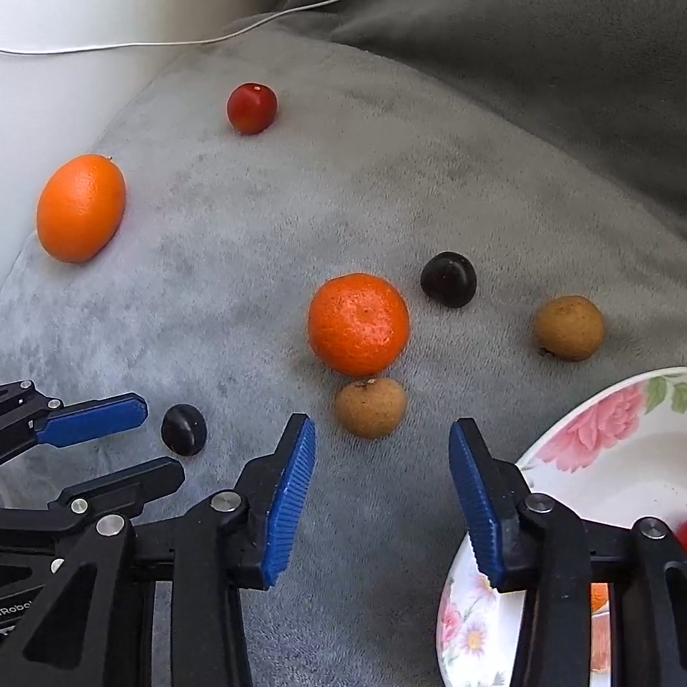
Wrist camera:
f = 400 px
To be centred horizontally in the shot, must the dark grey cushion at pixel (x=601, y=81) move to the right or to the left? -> left
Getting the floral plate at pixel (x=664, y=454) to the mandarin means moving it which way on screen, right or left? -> left
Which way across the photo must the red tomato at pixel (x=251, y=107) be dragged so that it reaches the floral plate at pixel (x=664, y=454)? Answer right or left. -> right
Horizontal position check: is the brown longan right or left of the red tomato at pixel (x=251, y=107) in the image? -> right
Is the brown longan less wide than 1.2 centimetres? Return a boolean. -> false
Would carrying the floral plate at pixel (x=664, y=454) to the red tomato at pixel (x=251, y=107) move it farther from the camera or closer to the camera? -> farther
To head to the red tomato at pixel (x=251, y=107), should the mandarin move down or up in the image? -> up
